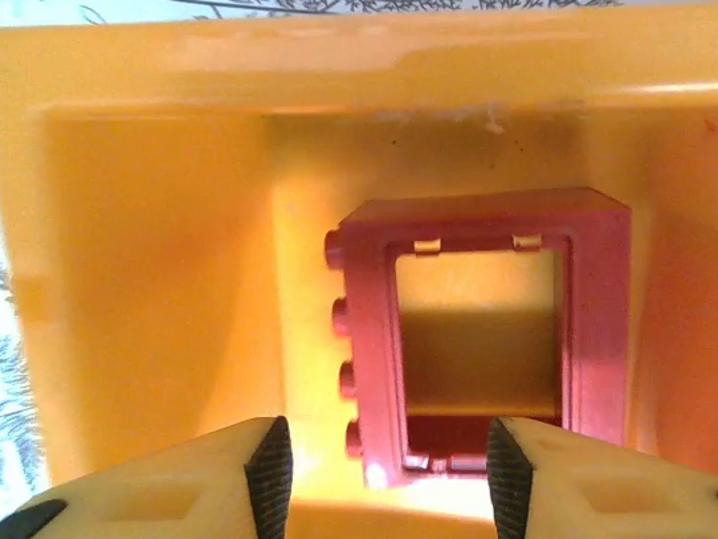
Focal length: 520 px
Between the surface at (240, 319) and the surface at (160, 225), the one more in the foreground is the surface at (160, 225).
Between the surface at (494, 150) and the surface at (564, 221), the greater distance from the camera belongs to the surface at (494, 150).
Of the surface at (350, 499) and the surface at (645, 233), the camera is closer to the surface at (645, 233).
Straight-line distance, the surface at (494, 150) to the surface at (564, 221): 3 cm.
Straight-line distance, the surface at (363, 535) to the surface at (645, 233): 12 cm.
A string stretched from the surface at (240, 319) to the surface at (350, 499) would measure 8 cm.
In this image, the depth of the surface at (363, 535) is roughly 16 cm.
